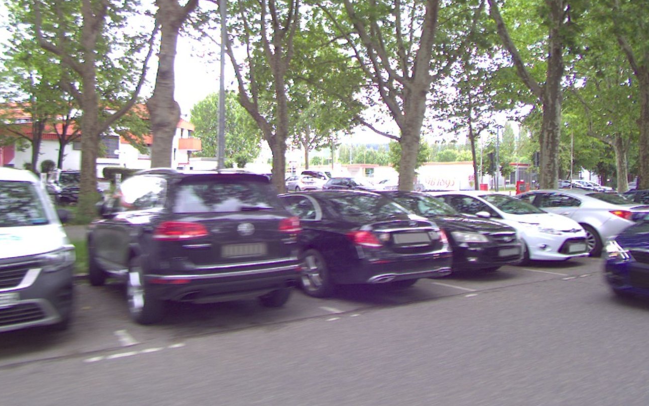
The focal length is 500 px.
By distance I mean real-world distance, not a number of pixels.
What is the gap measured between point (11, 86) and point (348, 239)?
119 feet

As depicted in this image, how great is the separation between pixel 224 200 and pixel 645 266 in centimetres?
555

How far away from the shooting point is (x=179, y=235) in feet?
16.5

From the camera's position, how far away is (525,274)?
8.69 metres

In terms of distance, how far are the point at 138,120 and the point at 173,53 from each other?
25.2m

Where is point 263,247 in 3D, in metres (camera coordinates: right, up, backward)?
(-0.66, -0.47, -5.38)

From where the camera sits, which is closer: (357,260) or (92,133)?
(357,260)

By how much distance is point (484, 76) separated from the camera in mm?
25852

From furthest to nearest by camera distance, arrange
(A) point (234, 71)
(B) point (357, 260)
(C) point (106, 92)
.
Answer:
(C) point (106, 92), (A) point (234, 71), (B) point (357, 260)

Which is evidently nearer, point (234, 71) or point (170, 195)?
point (170, 195)

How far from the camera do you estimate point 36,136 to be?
32560mm

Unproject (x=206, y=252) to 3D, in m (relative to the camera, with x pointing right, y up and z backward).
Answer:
(-1.24, -0.50, -5.13)

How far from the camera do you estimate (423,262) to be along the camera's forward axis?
667cm

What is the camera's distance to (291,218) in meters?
5.69

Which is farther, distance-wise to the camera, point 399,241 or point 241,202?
point 399,241

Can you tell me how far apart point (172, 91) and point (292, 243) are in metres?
6.02

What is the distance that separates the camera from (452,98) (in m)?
31.5

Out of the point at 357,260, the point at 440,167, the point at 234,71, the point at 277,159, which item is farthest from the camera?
the point at 440,167

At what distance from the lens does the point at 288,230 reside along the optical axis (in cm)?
569

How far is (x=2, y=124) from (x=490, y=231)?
115ft

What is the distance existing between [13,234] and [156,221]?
4.39 feet

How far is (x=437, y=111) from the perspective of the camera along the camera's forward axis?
29.6 meters

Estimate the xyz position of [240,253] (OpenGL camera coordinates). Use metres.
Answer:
(-0.90, -0.51, -5.23)
